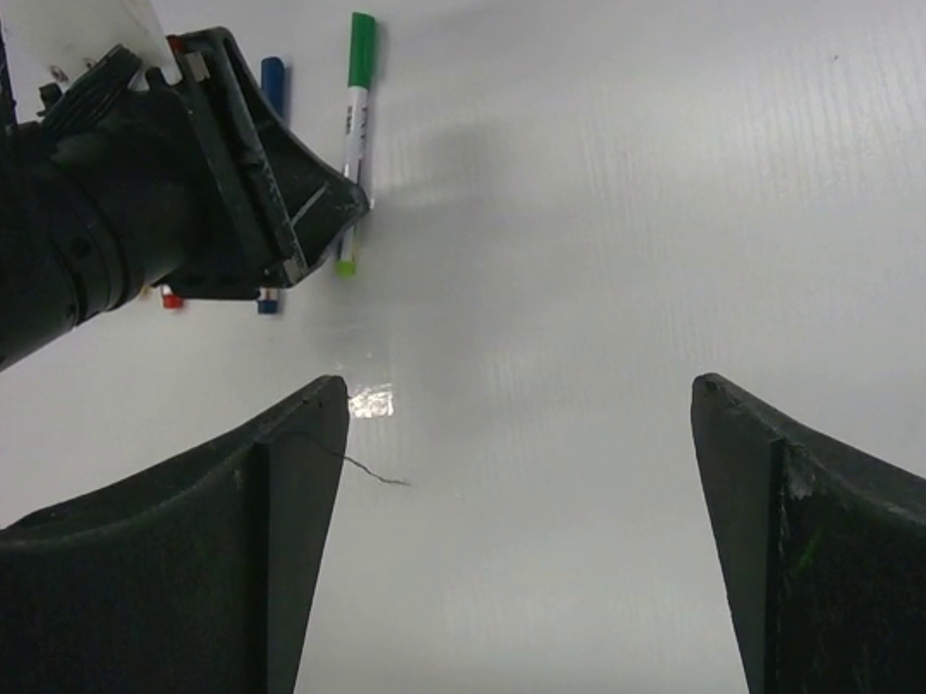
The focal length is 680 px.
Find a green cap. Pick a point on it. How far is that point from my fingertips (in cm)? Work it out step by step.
Where the fingertips would meet: pixel (518, 390), depth ≈ 15.0 cm
Green cap: pixel (365, 30), depth ≈ 35.2 cm
Forward = object depth - fingertip depth = 35.2 - 15.0 = 20.2 cm
Right of the fingertips ≈ -8.2 cm
Down from the fingertips ≈ -16.7 cm
Distance = √(forward² + right² + down²) = √(20.2² + (-8.2)² + (-16.7)²) = 27.5 cm
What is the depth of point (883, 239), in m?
0.270
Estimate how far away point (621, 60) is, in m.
0.313
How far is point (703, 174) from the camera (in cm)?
29.7
